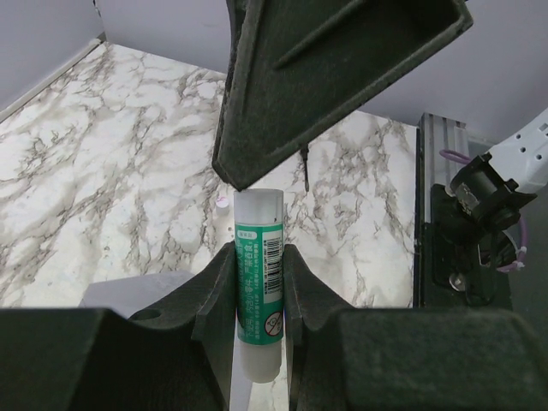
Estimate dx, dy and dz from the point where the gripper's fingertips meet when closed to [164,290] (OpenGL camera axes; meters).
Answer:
(-0.128, -0.078, -0.253)

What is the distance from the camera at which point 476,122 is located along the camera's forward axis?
70.4 cm

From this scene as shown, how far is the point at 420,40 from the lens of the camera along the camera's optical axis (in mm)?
100

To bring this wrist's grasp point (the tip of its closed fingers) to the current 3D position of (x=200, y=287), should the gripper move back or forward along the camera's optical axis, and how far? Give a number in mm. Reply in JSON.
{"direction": "back", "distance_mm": 54}

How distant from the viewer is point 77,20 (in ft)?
2.31

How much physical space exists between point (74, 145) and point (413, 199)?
57.5cm

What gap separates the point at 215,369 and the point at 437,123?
2.479 ft

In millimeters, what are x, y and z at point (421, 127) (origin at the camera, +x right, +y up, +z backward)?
(308, 176, -710)

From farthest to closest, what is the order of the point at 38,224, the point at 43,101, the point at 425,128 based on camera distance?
the point at 425,128, the point at 43,101, the point at 38,224

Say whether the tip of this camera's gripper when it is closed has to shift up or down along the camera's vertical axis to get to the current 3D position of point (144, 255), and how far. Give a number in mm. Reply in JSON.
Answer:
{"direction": "down", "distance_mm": 43}

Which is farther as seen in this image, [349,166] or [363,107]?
[363,107]

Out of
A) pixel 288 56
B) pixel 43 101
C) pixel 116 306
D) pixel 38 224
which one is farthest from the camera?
pixel 43 101

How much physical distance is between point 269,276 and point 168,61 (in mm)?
733

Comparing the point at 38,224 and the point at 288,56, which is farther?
the point at 38,224

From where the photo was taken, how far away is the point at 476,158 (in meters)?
0.43

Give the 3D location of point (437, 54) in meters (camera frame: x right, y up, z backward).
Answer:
(0.305, 0.293, -0.628)

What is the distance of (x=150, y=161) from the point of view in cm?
55.0

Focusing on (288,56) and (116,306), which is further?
(116,306)

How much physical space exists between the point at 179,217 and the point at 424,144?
493 millimetres

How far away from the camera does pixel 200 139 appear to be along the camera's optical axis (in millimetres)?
594

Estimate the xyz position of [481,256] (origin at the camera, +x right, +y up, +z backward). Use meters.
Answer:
(0.307, -0.070, -0.498)

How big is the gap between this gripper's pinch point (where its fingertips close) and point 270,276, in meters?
0.02

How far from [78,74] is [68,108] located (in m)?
0.11

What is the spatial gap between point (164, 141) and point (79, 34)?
0.37 m

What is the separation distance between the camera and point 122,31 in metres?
0.76

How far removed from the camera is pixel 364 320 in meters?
0.03

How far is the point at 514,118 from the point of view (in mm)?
674
